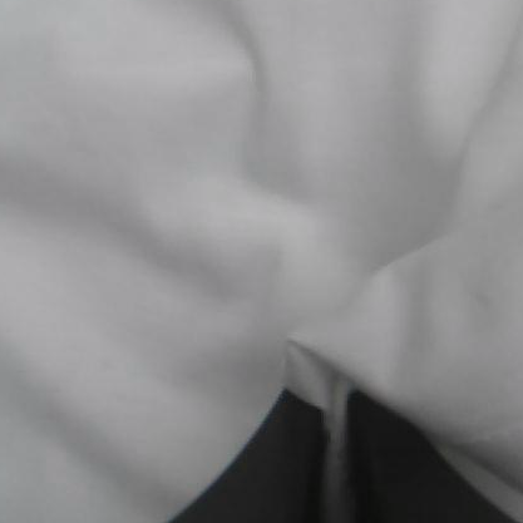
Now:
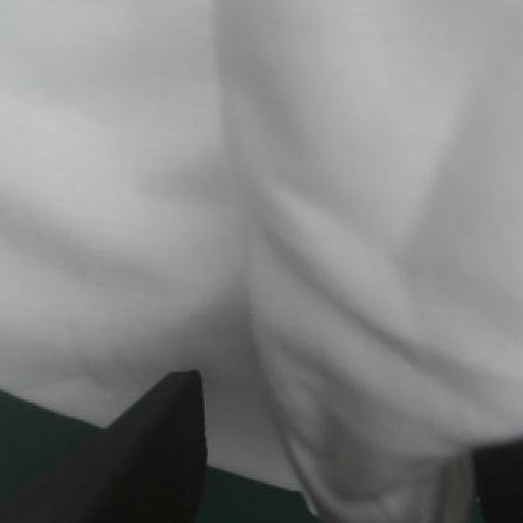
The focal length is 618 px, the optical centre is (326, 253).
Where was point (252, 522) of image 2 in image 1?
out of view
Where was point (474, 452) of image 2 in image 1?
on the gripper
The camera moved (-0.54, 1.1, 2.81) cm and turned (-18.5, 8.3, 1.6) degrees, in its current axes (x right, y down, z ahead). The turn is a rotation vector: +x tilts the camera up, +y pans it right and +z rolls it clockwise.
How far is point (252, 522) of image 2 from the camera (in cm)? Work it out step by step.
Match in image 1: out of view, so can't triangulate
Estimated depth ≈ 15.7 cm
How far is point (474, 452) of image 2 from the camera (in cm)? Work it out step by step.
Match in image 1: it moves with the camera, so can't triangulate
Estimated depth ≈ 11.7 cm
